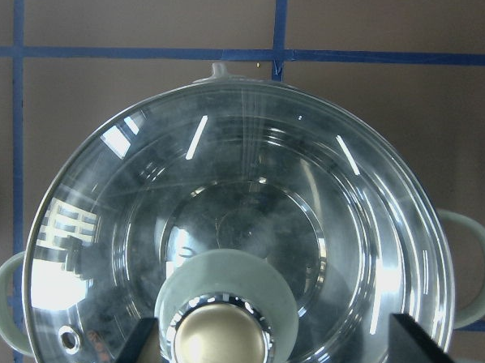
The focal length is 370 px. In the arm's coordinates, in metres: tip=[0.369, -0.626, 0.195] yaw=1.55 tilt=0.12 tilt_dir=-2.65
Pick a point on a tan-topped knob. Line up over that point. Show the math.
Tan-topped knob: pixel (218, 342)
Spot straight below the gripper: (271, 323)
Error right in the picture ≈ -0.022 m
Error up in the picture ≈ -0.003 m
Picture right, in the arm's axes = (cos(yaw), sin(yaw)) = (cos(1.55), sin(1.55)) = (0.021, 1.000)
Picture up, in the arm's axes = (-sin(yaw), cos(yaw)) = (-1.000, 0.021)
Move = error right × picture right + error up × picture up = -0.022 × (0.021, 1.000) + (-0.003) × (-1.000, 0.021) = (0.003, -0.022) m
Target = tip + move = (0.369, -0.626) + (0.003, -0.022) = (0.372, -0.648) m
Distance to move = √(0.003² + (-0.022)²) = 0.022 m
Lined up already (within 0.02 m)? 0.022 ≥ 0.02, so no
